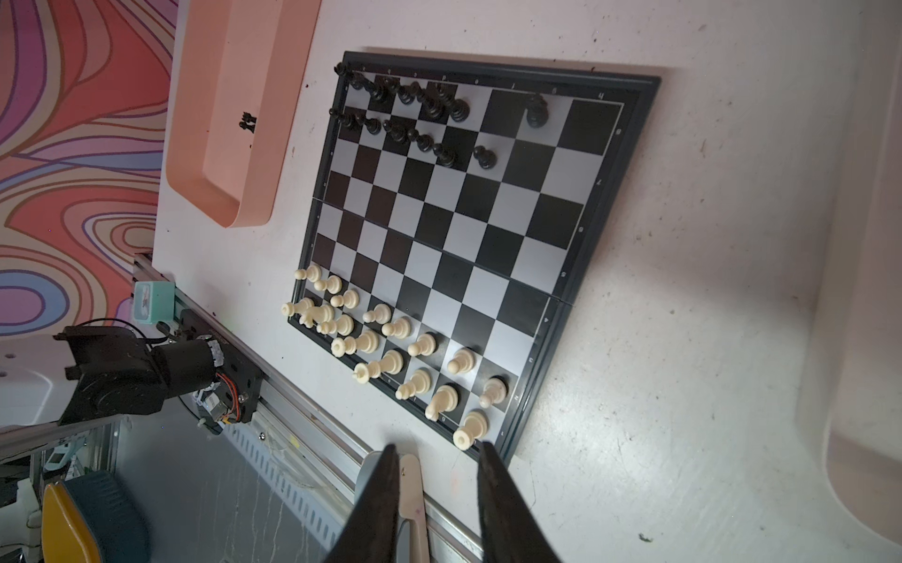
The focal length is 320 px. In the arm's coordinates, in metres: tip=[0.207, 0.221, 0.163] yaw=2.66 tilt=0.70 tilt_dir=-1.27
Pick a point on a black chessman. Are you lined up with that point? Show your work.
Black chessman: pixel (446, 157)
Where the gripper would land if lowered straight down: (532, 363)
Error right in the picture ≈ -0.056 m
Error up in the picture ≈ 0.133 m
Picture right, in the arm's axes = (cos(yaw), sin(yaw)) = (cos(2.66), sin(2.66)) = (-0.886, 0.463)
Picture up, in the arm's axes = (-sin(yaw), cos(yaw)) = (-0.463, -0.886)
Move = error right × picture right + error up × picture up = -0.056 × (-0.886, 0.463) + 0.133 × (-0.463, -0.886) = (-0.012, -0.144) m
Goal = tip + move = (0.207, 0.221) + (-0.012, -0.144) = (0.195, 0.077) m
Length of the move = √((-0.012)² + (-0.144)²) = 0.144 m
Lined up (within 0.02 m)? 0.144 ≥ 0.02, so no
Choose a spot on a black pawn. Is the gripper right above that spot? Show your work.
Black pawn: pixel (484, 155)
Where the gripper would land if lowered straight down: (532, 363)
Error right in the picture ≈ -0.029 m
Error up in the picture ≈ 0.131 m
Picture right, in the arm's axes = (cos(yaw), sin(yaw)) = (cos(2.66), sin(2.66)) = (-0.886, 0.463)
Picture up, in the arm's axes = (-sin(yaw), cos(yaw)) = (-0.463, -0.886)
Move = error right × picture right + error up × picture up = -0.029 × (-0.886, 0.463) + 0.131 × (-0.463, -0.886) = (-0.035, -0.129) m
Goal = tip + move = (0.207, 0.221) + (-0.035, -0.129) = (0.172, 0.092) m
Length of the move = √((-0.035)² + (-0.129)²) = 0.134 m
Lined up (within 0.02 m)? 0.134 ≥ 0.02, so no
